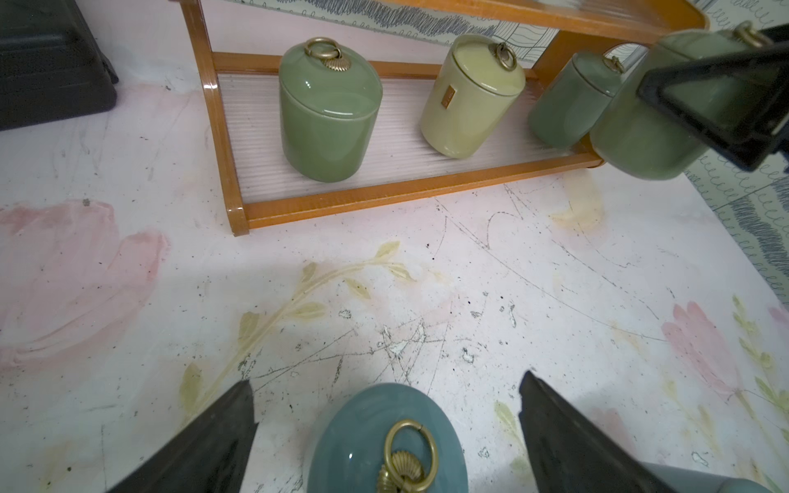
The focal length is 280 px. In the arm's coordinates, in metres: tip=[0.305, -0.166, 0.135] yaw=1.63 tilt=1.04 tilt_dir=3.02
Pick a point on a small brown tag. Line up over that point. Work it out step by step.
Small brown tag: pixel (450, 89)
Where the gripper would land: (363, 402)
Gap right in the image ≈ 0.072 m
Gap up in the image ≈ 0.244 m
Image right, in the arm's axes = (cos(yaw), sin(yaw)) = (cos(1.63), sin(1.63)) = (-0.059, 0.998)
Image up, in the arm's axes = (-sin(yaw), cos(yaw)) = (-0.998, -0.059)
Move = gap right × image right + gap up × image up = 0.072 × (-0.059, 0.998) + 0.244 × (-0.998, -0.059) = (-0.248, 0.057) m
Target = tip + move = (0.305, -0.166) + (-0.248, 0.057) = (0.057, -0.109) m
Length of the move = √((-0.248)² + 0.057²) = 0.254 m
Lined up before the move (within 0.02 m)? 0.254 ≥ 0.02, so no
